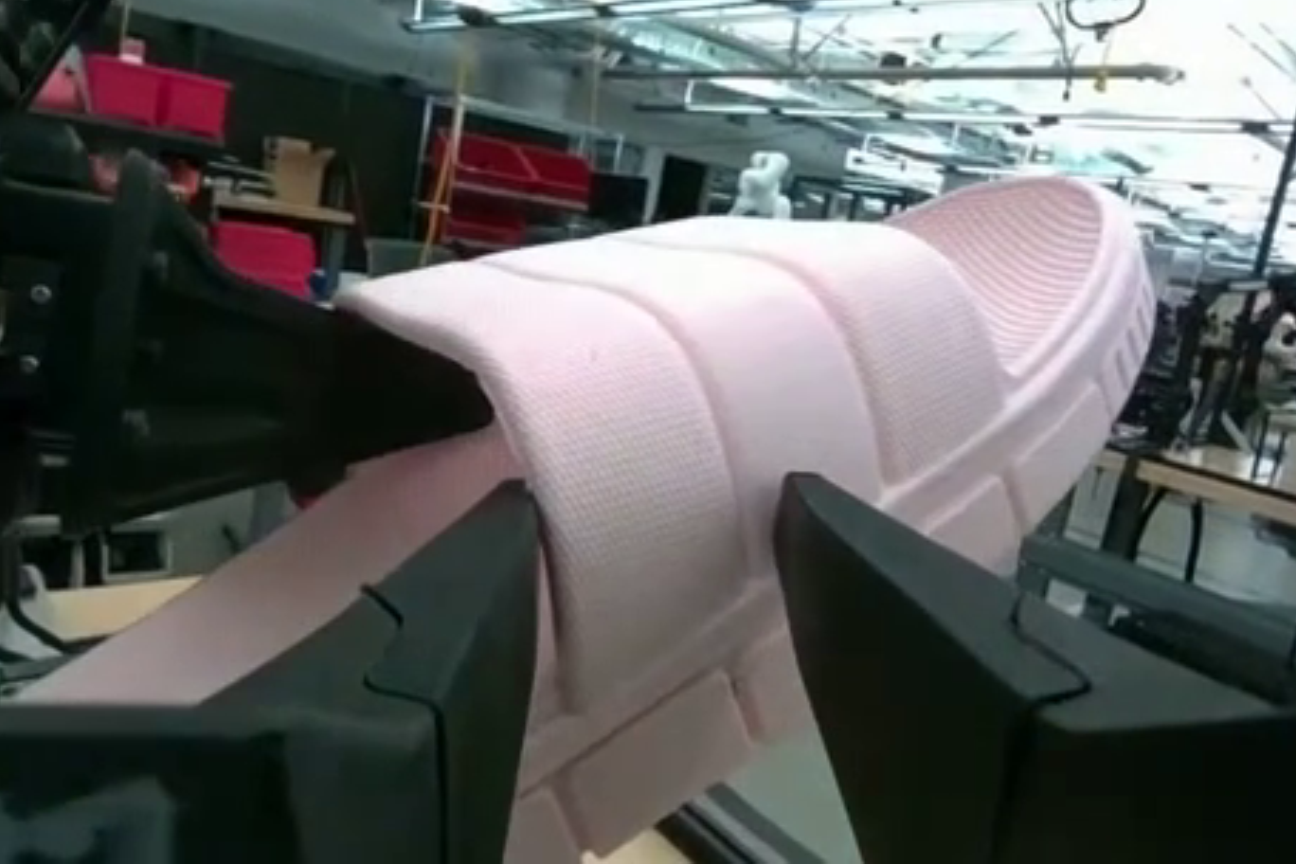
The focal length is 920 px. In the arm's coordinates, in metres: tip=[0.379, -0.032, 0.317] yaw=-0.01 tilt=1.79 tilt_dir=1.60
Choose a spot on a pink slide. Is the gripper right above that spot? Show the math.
Pink slide: at (709, 353)
Going straight down, the gripper lands at: (657, 512)
Offset right in the image ≈ 0.004 m
Offset up in the image ≈ 0.009 m
Image right, in the arm's axes = (cos(yaw), sin(yaw)) = (cos(-0.01), sin(-0.01)) = (1.000, -0.010)
Image up, in the arm's axes = (-sin(yaw), cos(yaw)) = (0.010, 1.000)
Move = offset right × image right + offset up × image up = 0.004 × (1.000, -0.010) + 0.009 × (0.010, 1.000) = (0.004, 0.009) m
Target = tip + move = (0.379, -0.032) + (0.004, 0.009) = (0.383, -0.023) m
Distance to move = √(0.004² + 0.009²) = 0.010 m
Lined up (within 0.02 m)? 0.010 < 0.02, so yes
